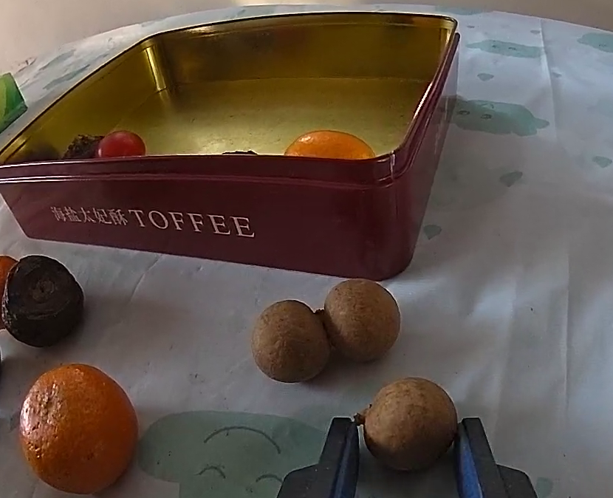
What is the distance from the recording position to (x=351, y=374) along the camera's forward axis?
139 mm

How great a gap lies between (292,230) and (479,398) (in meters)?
0.085

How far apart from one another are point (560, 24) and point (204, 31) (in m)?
0.339

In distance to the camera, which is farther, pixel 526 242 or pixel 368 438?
pixel 526 242

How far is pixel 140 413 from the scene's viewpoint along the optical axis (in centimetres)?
14.3

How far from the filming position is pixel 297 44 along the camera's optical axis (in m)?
0.294

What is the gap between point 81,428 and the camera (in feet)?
0.367

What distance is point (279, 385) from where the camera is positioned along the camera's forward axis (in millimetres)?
141

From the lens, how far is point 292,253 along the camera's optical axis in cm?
17.0

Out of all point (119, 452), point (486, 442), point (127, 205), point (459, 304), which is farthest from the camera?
point (127, 205)

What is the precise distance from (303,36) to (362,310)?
22.7cm

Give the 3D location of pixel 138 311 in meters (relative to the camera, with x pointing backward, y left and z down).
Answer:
(-0.177, 0.070, 0.023)

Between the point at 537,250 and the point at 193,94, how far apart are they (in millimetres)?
269

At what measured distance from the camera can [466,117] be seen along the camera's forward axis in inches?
9.52

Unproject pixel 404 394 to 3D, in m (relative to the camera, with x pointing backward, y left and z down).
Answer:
(-0.108, -0.024, 0.037)

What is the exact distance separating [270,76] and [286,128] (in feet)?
0.272

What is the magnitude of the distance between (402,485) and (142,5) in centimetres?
85.6

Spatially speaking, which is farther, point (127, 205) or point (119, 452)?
point (127, 205)

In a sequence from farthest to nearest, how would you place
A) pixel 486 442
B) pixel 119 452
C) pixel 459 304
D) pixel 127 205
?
pixel 127 205 > pixel 459 304 > pixel 119 452 > pixel 486 442

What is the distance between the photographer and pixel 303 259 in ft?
0.557

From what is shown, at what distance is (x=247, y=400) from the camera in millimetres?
139

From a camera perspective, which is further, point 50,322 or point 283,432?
point 50,322

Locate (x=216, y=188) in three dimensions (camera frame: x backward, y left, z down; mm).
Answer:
(-160, 33, -22)
